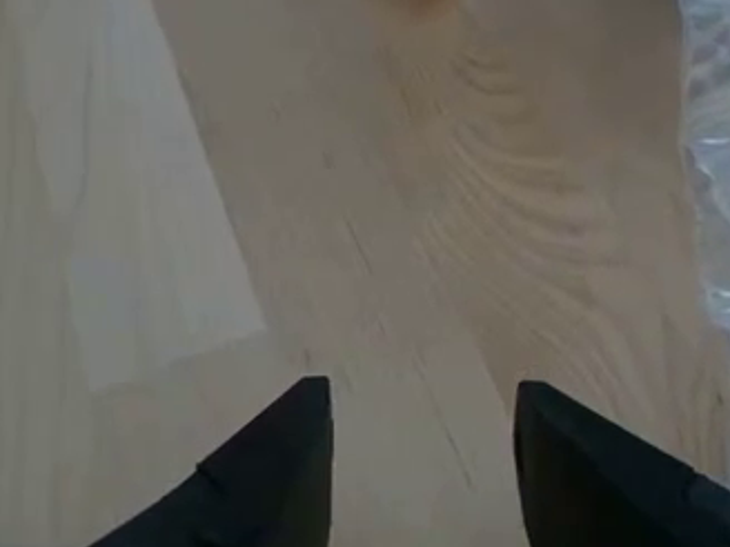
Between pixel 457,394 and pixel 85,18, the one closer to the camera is pixel 457,394.
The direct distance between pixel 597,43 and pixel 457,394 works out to 11.2cm.
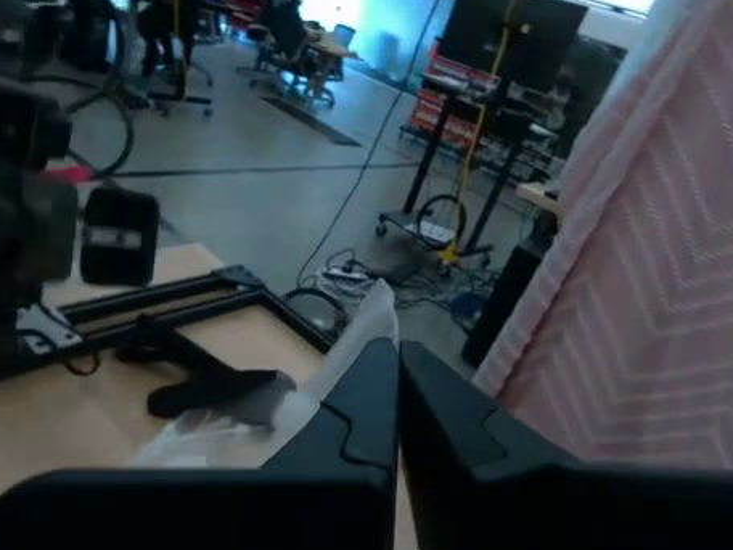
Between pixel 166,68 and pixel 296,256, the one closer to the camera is pixel 296,256.
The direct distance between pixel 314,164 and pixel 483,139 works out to 169.4cm.
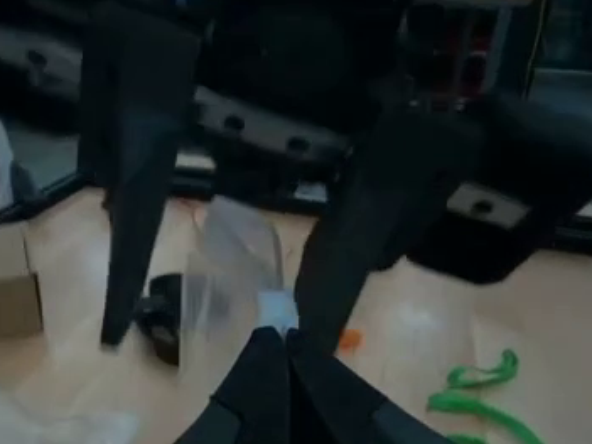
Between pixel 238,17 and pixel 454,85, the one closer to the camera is pixel 238,17.
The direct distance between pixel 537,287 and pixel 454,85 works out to 289.0cm.
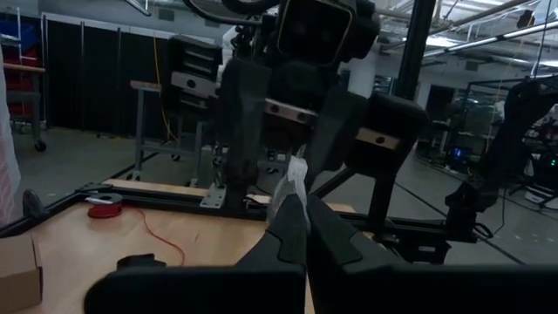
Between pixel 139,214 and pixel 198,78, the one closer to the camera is pixel 198,78.
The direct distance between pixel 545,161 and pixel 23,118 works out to 632.9cm.
